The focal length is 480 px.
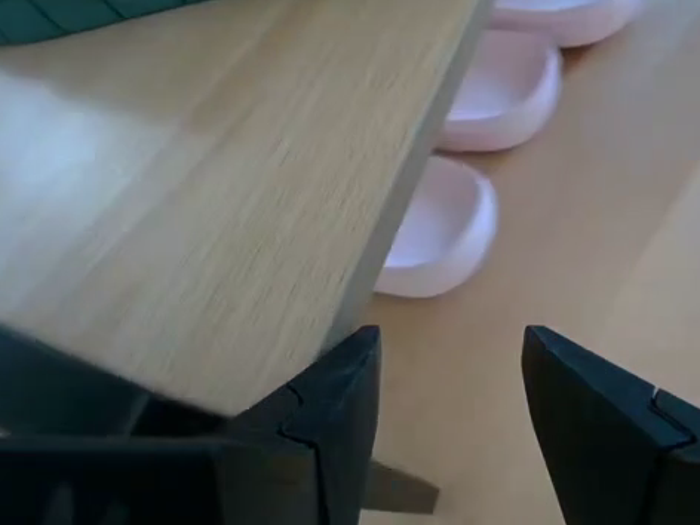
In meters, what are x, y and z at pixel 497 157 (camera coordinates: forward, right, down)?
(0.278, 0.088, -0.062)

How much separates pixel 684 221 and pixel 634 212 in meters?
0.024

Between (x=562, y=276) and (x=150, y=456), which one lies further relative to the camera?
(x=562, y=276)

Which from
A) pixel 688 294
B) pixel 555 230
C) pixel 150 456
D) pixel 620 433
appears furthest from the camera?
pixel 555 230

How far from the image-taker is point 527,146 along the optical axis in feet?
0.904

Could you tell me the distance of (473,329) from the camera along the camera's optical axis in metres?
0.231

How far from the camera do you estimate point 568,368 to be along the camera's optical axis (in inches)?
2.97

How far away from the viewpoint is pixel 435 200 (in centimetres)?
25.9

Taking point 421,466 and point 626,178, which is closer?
point 421,466

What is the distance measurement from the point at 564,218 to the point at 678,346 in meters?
0.083

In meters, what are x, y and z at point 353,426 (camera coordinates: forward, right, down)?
(0.073, 0.001, 0.025)

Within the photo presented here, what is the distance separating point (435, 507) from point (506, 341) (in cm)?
13.5

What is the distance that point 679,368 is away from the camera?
0.193 m

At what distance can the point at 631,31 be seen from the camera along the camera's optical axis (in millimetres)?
296

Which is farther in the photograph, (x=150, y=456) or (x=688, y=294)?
(x=688, y=294)

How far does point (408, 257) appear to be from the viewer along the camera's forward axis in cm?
24.5

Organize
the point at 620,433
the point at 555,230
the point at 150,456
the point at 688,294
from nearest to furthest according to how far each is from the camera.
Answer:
the point at 150,456 < the point at 620,433 < the point at 688,294 < the point at 555,230

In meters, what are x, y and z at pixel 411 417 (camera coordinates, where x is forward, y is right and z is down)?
(0.220, 0.029, 0.072)

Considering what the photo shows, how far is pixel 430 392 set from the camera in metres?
0.222

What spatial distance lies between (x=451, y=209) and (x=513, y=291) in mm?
54

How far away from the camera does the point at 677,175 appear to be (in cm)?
23.6

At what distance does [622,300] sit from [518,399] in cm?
16.1

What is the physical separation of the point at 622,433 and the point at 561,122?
0.850 feet
